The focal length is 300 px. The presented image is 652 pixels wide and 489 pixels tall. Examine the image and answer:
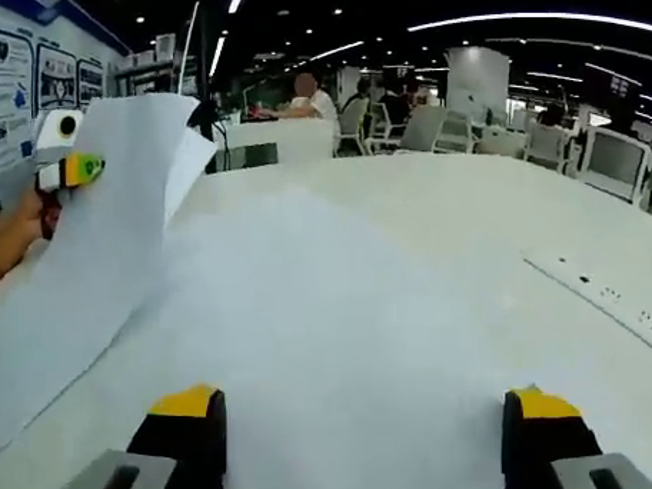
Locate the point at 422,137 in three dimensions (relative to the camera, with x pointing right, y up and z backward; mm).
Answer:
(681, 785, -2014)

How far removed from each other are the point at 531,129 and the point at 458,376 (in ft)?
11.975

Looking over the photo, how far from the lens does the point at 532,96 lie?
170.56 inches

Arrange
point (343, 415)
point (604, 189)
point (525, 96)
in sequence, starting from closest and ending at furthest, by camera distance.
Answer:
point (343, 415)
point (604, 189)
point (525, 96)

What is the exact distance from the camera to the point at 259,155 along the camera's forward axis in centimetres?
187.6

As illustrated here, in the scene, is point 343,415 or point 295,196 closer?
point 343,415

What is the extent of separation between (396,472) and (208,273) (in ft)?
0.617

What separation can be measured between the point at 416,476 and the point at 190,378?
4.48 inches

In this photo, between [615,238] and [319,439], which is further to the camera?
[615,238]

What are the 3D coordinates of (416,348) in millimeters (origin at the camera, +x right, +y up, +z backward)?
(47, -55, -147)

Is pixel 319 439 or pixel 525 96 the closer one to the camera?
pixel 319 439

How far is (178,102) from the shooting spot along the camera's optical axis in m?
0.151

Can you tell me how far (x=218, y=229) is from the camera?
29.5 centimetres

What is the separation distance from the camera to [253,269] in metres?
0.225

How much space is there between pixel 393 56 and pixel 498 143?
321.2cm

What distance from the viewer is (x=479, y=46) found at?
14.181 ft

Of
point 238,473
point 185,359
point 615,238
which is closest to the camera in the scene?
point 238,473

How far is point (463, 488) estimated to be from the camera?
75mm

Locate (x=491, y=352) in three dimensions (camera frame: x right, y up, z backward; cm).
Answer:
(8.8, -5.8, -13.7)

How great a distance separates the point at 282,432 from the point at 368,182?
1.254 ft

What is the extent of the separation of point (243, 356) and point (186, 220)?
0.751ft

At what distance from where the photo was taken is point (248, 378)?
0.132m

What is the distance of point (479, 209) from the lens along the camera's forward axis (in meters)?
0.338
